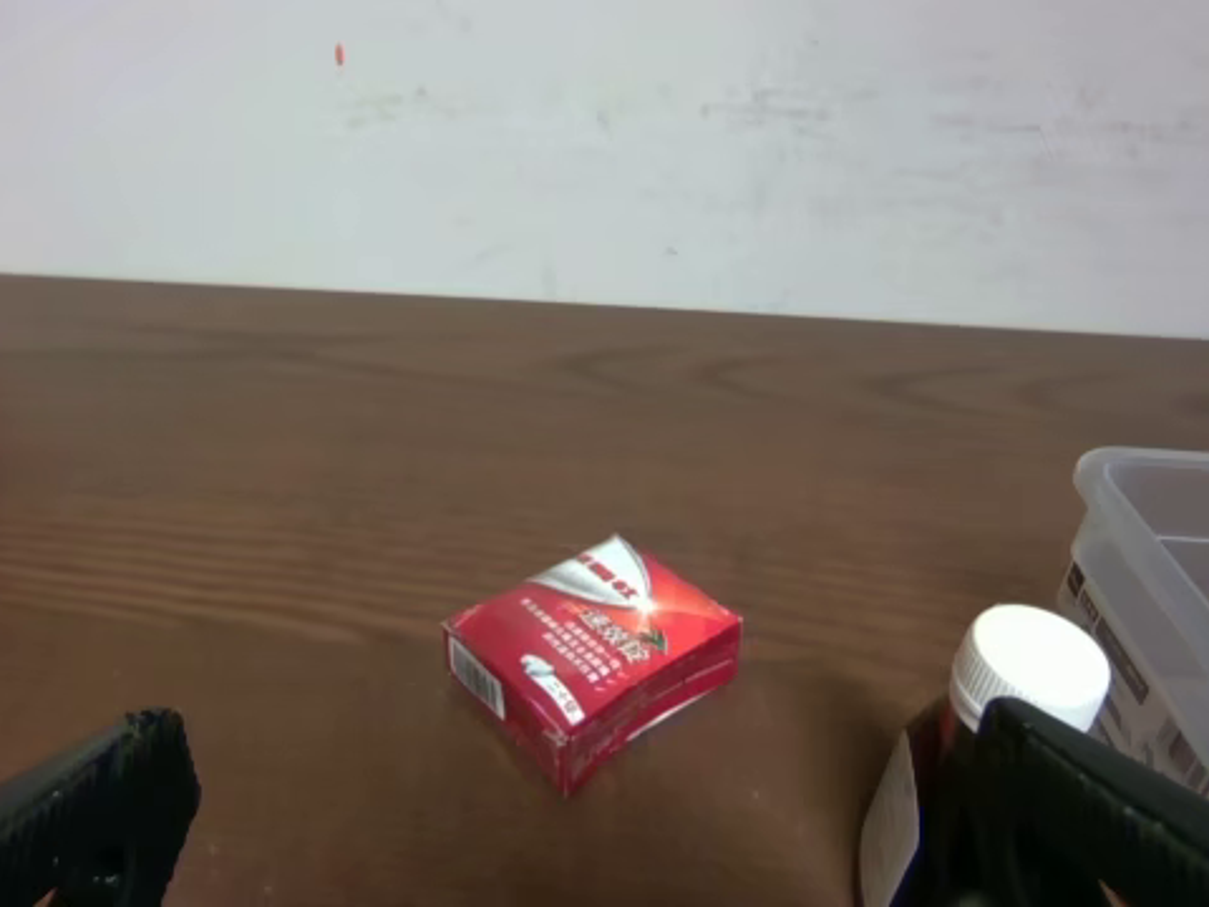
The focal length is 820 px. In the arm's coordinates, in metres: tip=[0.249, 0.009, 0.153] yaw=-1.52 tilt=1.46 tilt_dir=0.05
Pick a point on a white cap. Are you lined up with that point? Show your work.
White cap: pixel (1028, 658)
Where the gripper would land if lowered straight down: below the image
Offset right in the image ~ 0.108 m
Offset up in the image ~ 0.069 m
Image right, in the arm's axes = (cos(yaw), sin(yaw)) = (cos(-1.52), sin(-1.52)) = (0.051, -0.999)
Image up, in the arm's axes = (-sin(yaw), cos(yaw)) = (0.999, 0.051)
Move = offset right * image right + offset up * image up = 0.108 * (0.051, -0.999) + 0.069 * (0.999, 0.051) = (0.074, -0.104) m
Goal = tip + move = (0.249, 0.009) + (0.074, -0.104) = (0.323, -0.095) m
Length of the move = sqrt(0.074**2 + (-0.104)**2) = 0.128 m
Lined up (within 0.02 m)? 0.128 >= 0.02, so no
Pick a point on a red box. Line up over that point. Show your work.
Red box: pixel (588, 653)
Where the gripper would land if lowered straight down: below the image
Offset right in the image ~ 0.014 m
Offset up in the image ~ 0.136 m
Image right, in the arm's axes = (cos(yaw), sin(yaw)) = (cos(-1.52), sin(-1.52)) = (0.051, -0.999)
Image up, in the arm's axes = (-sin(yaw), cos(yaw)) = (0.999, 0.051)
Move = offset right * image right + offset up * image up = 0.014 * (0.051, -0.999) + 0.136 * (0.999, 0.051) = (0.137, -0.007) m
Goal = tip + move = (0.249, 0.009) + (0.137, -0.007) = (0.386, 0.002) m
Length of the move = sqrt(0.137**2 + (-0.007)**2) = 0.137 m
Lined up to begin with (within 0.02 m)? 0.137 >= 0.02, so no
